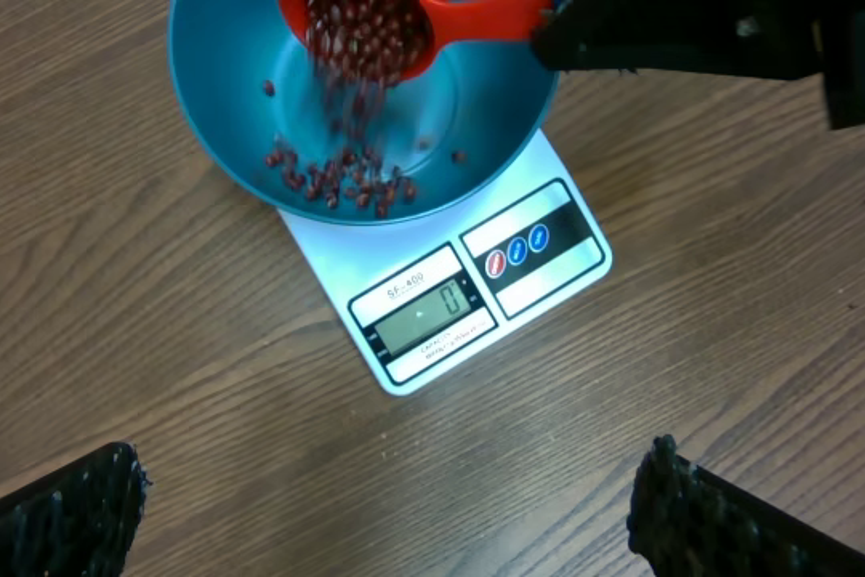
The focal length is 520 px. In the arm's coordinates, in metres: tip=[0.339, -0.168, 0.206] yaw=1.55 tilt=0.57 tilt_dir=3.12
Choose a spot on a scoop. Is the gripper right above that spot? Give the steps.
Scoop: at (481, 26)
Spot straight below the gripper: (394, 391)
Error right in the picture: about 0.030 m
Error up in the picture: about 0.136 m
Picture right, in the arm's axes = (cos(yaw), sin(yaw)) = (cos(1.55), sin(1.55)) = (0.021, 1.000)
Picture up, in the arm's axes = (-sin(yaw), cos(yaw)) = (-1.000, 0.021)
Move = error right * picture right + error up * picture up = 0.030 * (0.021, 1.000) + 0.136 * (-1.000, 0.021) = (-0.135, 0.033) m
Target = tip + move = (0.339, -0.168) + (-0.135, 0.033) = (0.204, -0.135) m
Length of the move = sqrt((-0.135)^2 + 0.033^2) = 0.139 m
Lined up (within 0.02 m)? 0.139 >= 0.02, so no
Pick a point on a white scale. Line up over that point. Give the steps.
White scale: at (442, 279)
Spot straight below the gripper: (394, 391)
Error right in the picture: about 0.027 m
Error up in the picture: about 0.062 m
Picture right, in the arm's axes = (cos(yaw), sin(yaw)) = (cos(1.55), sin(1.55)) = (0.021, 1.000)
Picture up, in the arm's axes = (-sin(yaw), cos(yaw)) = (-1.000, 0.021)
Move = error right * picture right + error up * picture up = 0.027 * (0.021, 1.000) + 0.062 * (-1.000, 0.021) = (-0.061, 0.028) m
Target = tip + move = (0.339, -0.168) + (-0.061, 0.028) = (0.278, -0.140) m
Length of the move = sqrt((-0.061)^2 + 0.028^2) = 0.067 m
Already lined up (within 0.02 m)? 0.067 >= 0.02, so no
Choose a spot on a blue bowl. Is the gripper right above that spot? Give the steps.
Blue bowl: at (470, 109)
Spot straight below the gripper: (394, 391)
Error right in the picture: about 0.040 m
Error up in the picture: about 0.150 m
Picture right, in the arm's axes = (cos(yaw), sin(yaw)) = (cos(1.55), sin(1.55)) = (0.021, 1.000)
Picture up, in the arm's axes = (-sin(yaw), cos(yaw)) = (-1.000, 0.021)
Move = error right * picture right + error up * picture up = 0.040 * (0.021, 1.000) + 0.150 * (-1.000, 0.021) = (-0.149, 0.043) m
Target = tip + move = (0.339, -0.168) + (-0.149, 0.043) = (0.190, -0.125) m
Length of the move = sqrt((-0.149)^2 + 0.043^2) = 0.155 m
Lined up (within 0.02 m)? 0.155 >= 0.02, so no
